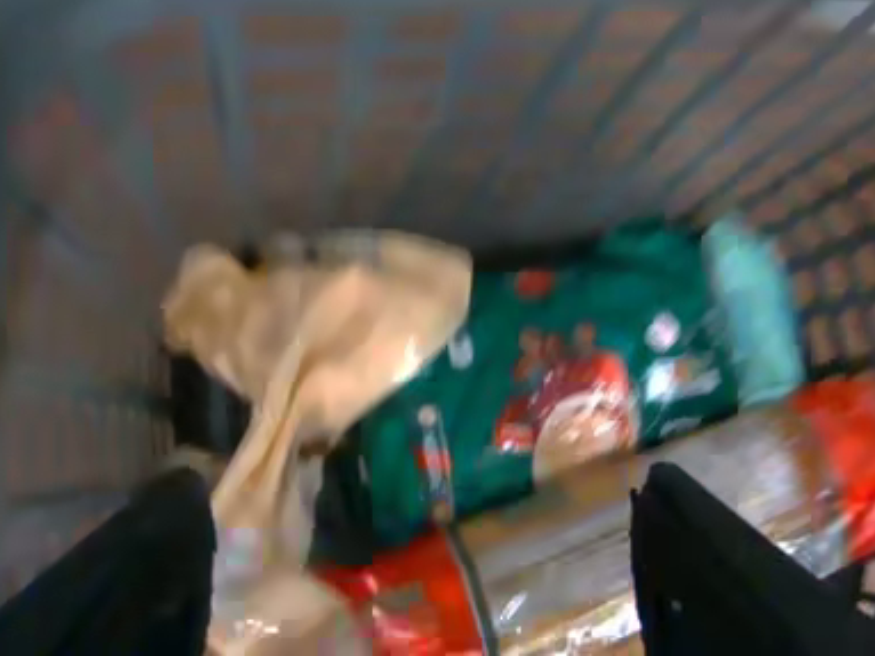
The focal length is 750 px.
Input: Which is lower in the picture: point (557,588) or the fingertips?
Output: Point (557,588) is lower in the picture.
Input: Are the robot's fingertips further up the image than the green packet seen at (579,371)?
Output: No.
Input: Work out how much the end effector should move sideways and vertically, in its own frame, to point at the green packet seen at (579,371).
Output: You'd move 5.8cm right and 12.1cm down.
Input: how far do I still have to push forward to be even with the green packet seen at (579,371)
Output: Roughly 19.8cm.
